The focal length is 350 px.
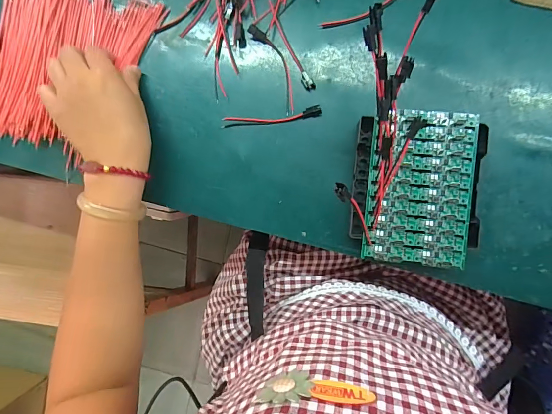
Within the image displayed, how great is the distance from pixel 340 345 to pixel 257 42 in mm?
301

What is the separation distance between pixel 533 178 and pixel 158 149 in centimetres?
37.1

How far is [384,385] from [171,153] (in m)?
0.281

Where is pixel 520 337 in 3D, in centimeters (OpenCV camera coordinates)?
(68.0, 36.1, 98.0)

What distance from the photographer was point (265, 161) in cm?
35.4

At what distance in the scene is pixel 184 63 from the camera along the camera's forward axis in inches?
14.27

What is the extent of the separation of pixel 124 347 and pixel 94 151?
184 millimetres

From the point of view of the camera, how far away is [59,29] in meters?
0.358

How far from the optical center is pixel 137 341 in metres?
0.345

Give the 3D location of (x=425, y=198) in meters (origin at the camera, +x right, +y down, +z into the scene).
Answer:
(0.136, -0.008, 0.318)

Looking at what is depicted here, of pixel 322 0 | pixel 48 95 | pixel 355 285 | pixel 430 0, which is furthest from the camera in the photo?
pixel 355 285

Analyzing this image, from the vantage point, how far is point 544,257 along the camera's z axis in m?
0.332

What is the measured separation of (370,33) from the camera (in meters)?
0.265

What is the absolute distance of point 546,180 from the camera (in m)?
0.332

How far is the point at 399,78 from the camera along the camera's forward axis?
0.263 meters

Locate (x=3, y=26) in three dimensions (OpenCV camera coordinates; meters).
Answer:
(-0.299, -0.198, 0.373)

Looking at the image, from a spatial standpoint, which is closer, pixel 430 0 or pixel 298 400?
pixel 298 400

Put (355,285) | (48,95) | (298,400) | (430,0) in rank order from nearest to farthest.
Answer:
1. (298,400)
2. (430,0)
3. (48,95)
4. (355,285)

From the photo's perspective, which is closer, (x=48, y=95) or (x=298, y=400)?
(x=298, y=400)

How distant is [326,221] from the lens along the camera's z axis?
13.75 inches

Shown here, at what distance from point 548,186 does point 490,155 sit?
0.059 metres

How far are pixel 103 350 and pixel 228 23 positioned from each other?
1.116ft
